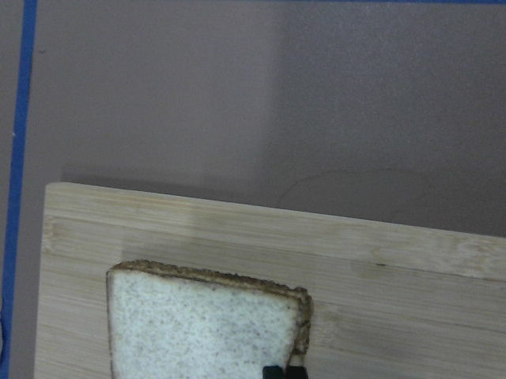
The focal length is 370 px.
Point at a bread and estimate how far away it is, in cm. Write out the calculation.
Position in the image: (183, 323)
Edge pixels: (108, 319), (309, 319)
Apparent span = 309 − 108 = 201 px
Actual span ≈ 9.5 cm
Depth = focal length × actual span ÷ apparent span = 370 × 9.5 ÷ 201 = 17.5 cm
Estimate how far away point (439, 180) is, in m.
0.18
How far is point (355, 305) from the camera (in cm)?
17.9
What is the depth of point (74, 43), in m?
0.23
